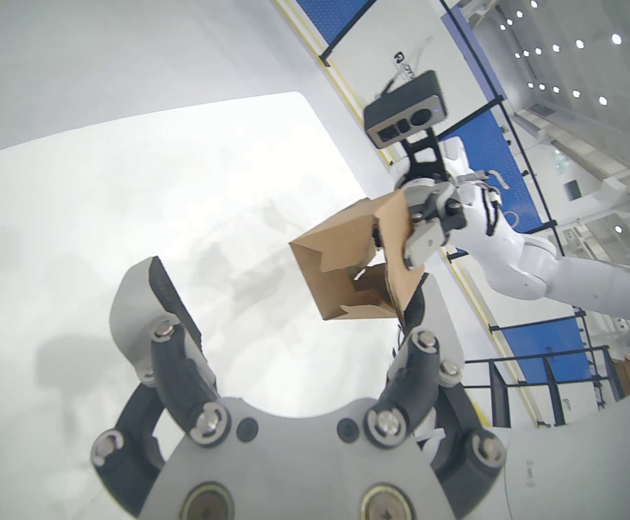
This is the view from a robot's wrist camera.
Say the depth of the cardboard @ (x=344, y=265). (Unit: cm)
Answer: That's 17.1 cm.
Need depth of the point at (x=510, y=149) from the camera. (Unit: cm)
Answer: That's 219.1 cm.
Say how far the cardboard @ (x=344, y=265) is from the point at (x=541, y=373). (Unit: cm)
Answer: About 451.6 cm apart.
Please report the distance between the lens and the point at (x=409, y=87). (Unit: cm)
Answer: The camera is 19.1 cm from the point at (x=409, y=87).
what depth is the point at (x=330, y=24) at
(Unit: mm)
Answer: Maybe 2283 mm.
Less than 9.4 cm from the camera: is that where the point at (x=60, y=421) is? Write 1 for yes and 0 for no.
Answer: 0
